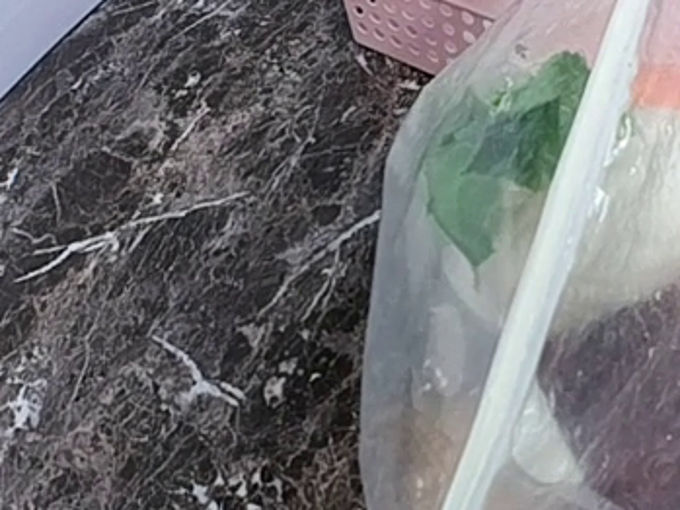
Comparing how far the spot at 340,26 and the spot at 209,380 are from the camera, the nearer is the spot at 209,380.
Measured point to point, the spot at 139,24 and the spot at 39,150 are 0.144 meters apart.
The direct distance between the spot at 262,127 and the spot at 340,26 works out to 0.109 meters.
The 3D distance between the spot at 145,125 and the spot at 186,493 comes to 0.267 meters.
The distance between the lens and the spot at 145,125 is 0.469 meters.
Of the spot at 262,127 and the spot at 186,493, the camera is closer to the spot at 186,493.
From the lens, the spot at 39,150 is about 0.481 meters away.
